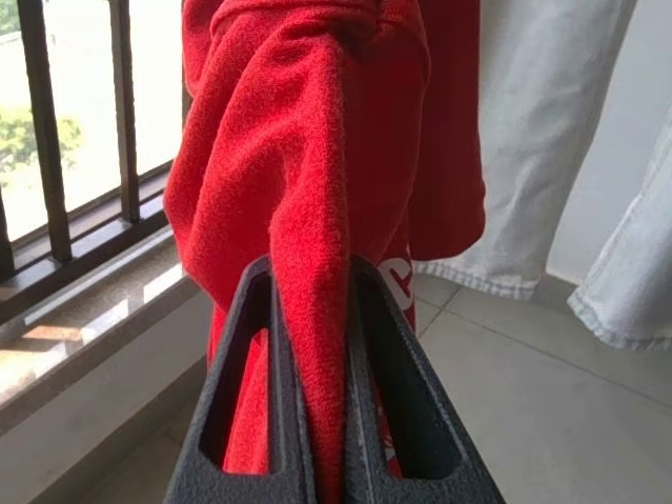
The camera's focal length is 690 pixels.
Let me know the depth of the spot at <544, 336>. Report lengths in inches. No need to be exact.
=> Approx. 57 inches.
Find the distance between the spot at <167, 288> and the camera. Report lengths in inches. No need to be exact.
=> Approx. 37 inches.
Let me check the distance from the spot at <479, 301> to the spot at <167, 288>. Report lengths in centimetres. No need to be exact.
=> Approx. 78 centimetres.
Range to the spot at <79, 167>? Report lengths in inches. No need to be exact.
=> Approx. 37 inches.
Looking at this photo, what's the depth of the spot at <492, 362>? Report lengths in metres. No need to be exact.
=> Approx. 1.35 metres.
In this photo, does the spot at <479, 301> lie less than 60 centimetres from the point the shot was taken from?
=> No.
